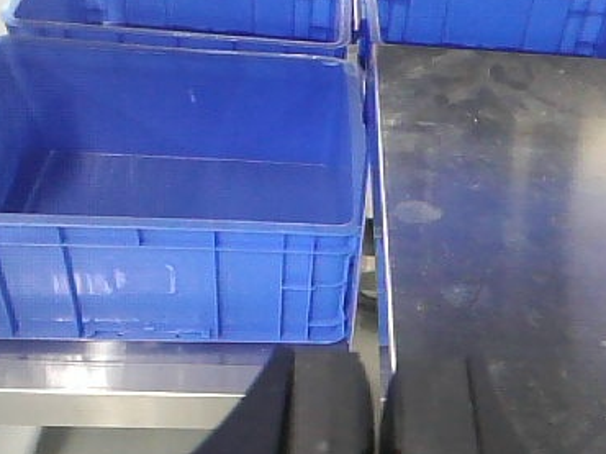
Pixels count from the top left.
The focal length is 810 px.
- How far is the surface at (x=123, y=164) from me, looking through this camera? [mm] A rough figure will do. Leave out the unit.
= 1051
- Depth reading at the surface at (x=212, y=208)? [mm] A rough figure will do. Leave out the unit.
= 1001
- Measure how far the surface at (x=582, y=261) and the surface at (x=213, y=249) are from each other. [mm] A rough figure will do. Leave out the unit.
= 427
